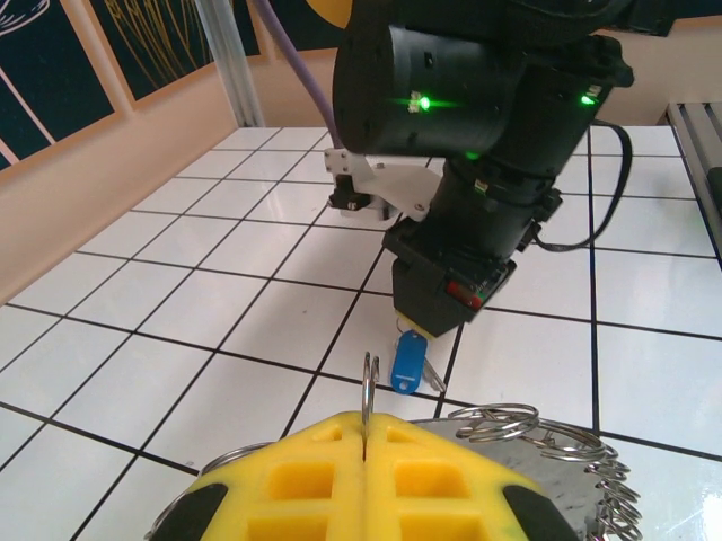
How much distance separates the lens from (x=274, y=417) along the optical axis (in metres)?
0.329

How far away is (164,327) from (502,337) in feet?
1.020

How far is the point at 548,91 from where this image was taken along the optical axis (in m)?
0.186

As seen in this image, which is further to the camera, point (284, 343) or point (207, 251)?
point (207, 251)

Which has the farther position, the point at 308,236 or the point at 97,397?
the point at 308,236

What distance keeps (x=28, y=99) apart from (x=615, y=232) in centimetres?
68.7

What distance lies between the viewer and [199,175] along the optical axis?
70.1 centimetres

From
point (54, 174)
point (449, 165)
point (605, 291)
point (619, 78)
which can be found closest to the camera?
point (619, 78)

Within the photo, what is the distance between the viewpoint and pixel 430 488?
7.4 cm

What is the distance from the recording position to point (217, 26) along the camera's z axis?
79.2 cm

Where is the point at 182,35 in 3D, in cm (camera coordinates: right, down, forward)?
(-29.8, -40.1, 74.6)

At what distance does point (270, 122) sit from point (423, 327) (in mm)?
738

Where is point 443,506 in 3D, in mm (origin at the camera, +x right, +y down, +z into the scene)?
(12, 32, 60)

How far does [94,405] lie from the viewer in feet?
1.196

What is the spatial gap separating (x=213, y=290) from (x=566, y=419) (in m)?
0.342

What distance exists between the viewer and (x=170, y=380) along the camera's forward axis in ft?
1.225

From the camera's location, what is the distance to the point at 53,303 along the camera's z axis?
1.600 ft
